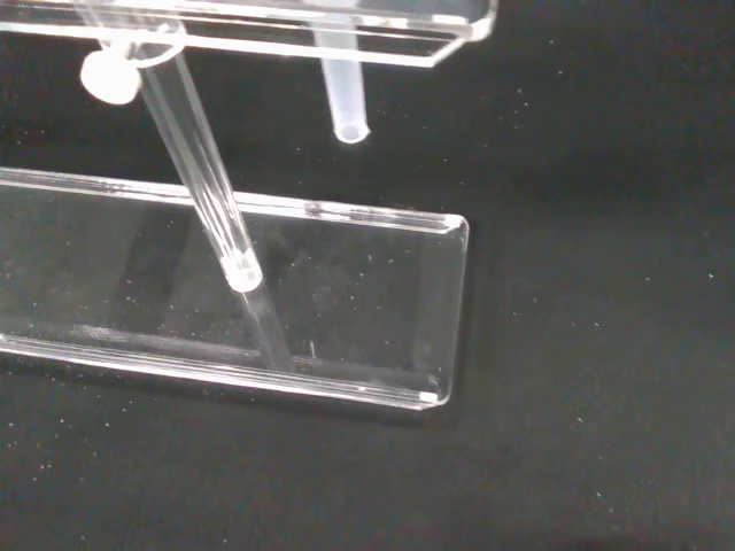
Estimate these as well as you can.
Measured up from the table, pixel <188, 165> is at 3.6 inches.
